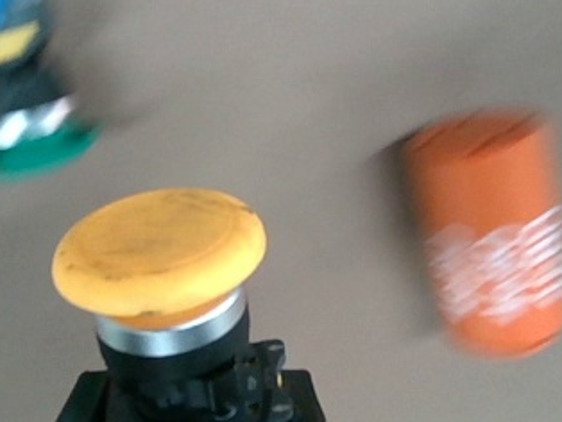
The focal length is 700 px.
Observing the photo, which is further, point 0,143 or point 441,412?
point 441,412

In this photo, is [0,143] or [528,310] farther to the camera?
[528,310]

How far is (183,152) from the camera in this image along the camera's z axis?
25.5 cm

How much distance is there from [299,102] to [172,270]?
0.490 ft

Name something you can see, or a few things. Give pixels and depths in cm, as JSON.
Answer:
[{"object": "yellow-capped button", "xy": [160, 254], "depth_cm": 11.8}]

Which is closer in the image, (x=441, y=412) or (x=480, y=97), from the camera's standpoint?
(x=480, y=97)

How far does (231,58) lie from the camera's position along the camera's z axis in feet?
0.800

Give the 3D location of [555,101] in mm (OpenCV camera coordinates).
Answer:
(105, -43, 269)

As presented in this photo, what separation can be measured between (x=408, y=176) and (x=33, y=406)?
0.178 meters

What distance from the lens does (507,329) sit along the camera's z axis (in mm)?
253

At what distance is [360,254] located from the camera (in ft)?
0.925

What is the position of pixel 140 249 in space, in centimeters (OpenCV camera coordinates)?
(-2.4, 0.6, 12.0)

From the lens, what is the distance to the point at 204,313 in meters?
0.120

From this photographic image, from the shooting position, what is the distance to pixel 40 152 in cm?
21.8

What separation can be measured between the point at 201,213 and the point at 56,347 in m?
0.177

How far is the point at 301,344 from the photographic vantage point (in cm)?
29.3

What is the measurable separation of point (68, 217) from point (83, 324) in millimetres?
46

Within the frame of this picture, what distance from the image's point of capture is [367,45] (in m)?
0.250
